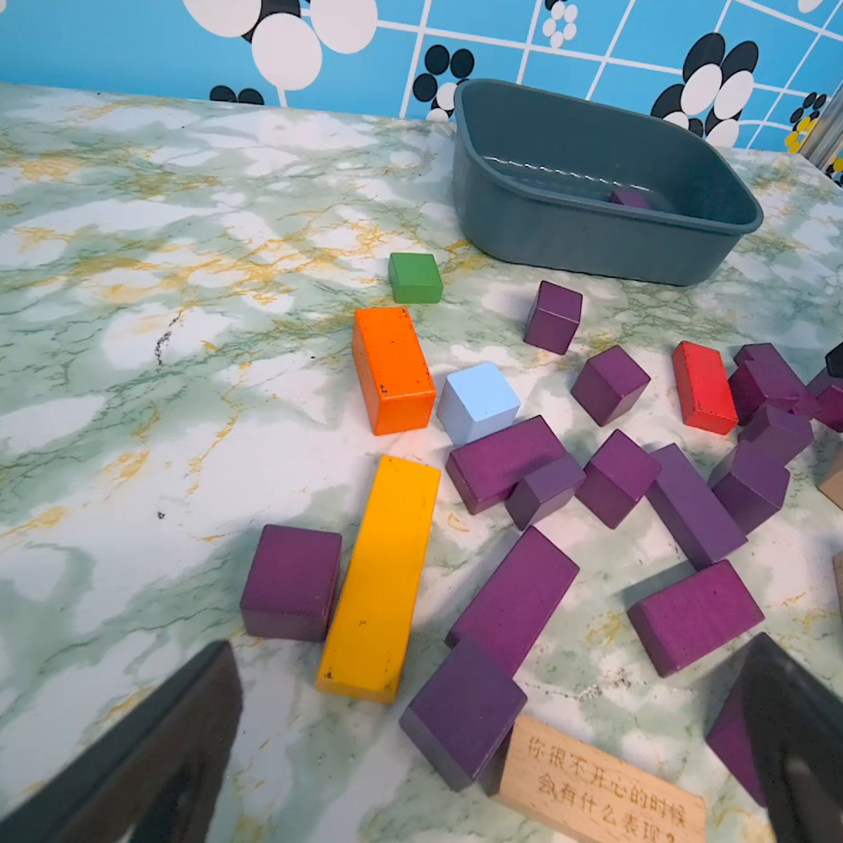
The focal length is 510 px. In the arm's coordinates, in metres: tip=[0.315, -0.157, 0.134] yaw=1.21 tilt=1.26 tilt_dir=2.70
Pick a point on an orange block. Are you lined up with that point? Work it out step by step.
Orange block: at (391, 367)
Where the gripper would land if lowered vertically: (392, 783)
Error right in the image ≈ -0.024 m
Error up in the image ≈ 0.154 m
Image right, in the arm's axes = (cos(yaw), sin(yaw)) = (cos(1.21), sin(1.21)) = (0.353, 0.936)
Image up, in the arm's axes = (-sin(yaw), cos(yaw)) = (-0.936, 0.353)
Move = error right × image right + error up × image up = -0.024 × (0.353, 0.936) + 0.154 × (-0.936, 0.353) = (-0.153, 0.032) m
Target = tip + move = (0.315, -0.157) + (-0.153, 0.032) = (0.162, -0.125) m
Distance to move = √((-0.153)² + 0.032²) = 0.156 m
Lined up (within 0.02 m)? 0.156 ≥ 0.02, so no
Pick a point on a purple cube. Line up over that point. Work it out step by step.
Purple cube: at (295, 561)
Where the gripper would land if lowered vertically: (392, 783)
Error right in the image ≈ -0.047 m
Error up in the image ≈ 0.057 m
Image right, in the arm's axes = (cos(yaw), sin(yaw)) = (cos(1.21), sin(1.21)) = (0.353, 0.936)
Image up, in the arm's axes = (-sin(yaw), cos(yaw)) = (-0.936, 0.353)
Move = error right × image right + error up × image up = -0.047 × (0.353, 0.936) + 0.057 × (-0.936, 0.353) = (-0.070, -0.024) m
Target = tip + move = (0.315, -0.157) + (-0.070, -0.024) = (0.245, -0.181) m
Distance to move = √((-0.070)² + (-0.024)²) = 0.074 m
Already lined up (within 0.02 m)? 0.074 ≥ 0.02, so no
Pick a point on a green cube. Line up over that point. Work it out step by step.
Green cube: at (417, 283)
Where the gripper would land if lowered vertically: (392, 783)
Error right in the image ≈ -0.017 m, after correcting for the viewing angle (in raw pixels, the point is right of the landing spot)
Error up in the image ≈ 0.240 m
Image right, in the arm's axes = (cos(yaw), sin(yaw)) = (cos(1.21), sin(1.21)) = (0.353, 0.936)
Image up, in the arm's axes = (-sin(yaw), cos(yaw)) = (-0.936, 0.353)
Move = error right × image right + error up × image up = -0.017 × (0.353, 0.936) + 0.240 × (-0.936, 0.353) = (-0.231, 0.069) m
Target = tip + move = (0.315, -0.157) + (-0.231, 0.069) = (0.084, -0.088) m
Distance to move = √((-0.231)² + 0.069²) = 0.241 m
Already lined up (within 0.02 m)? 0.241 ≥ 0.02, so no
